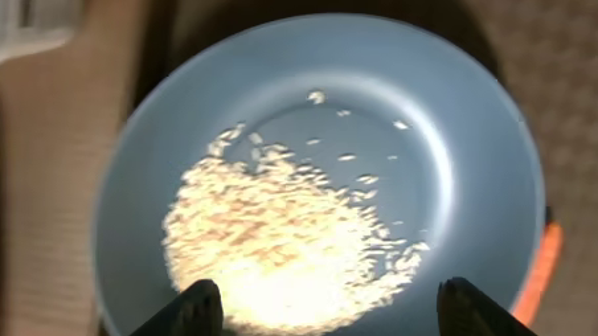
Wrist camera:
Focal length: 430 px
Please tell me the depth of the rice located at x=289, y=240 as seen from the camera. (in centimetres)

approx. 23.0 cm

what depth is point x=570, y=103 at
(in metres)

approx. 0.236 m

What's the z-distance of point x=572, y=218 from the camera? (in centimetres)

approx. 26.0 cm

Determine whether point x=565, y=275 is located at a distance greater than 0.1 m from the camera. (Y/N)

Y

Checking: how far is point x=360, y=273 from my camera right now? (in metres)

approx. 0.245 m

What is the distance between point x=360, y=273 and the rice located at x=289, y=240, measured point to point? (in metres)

approx. 0.048 m

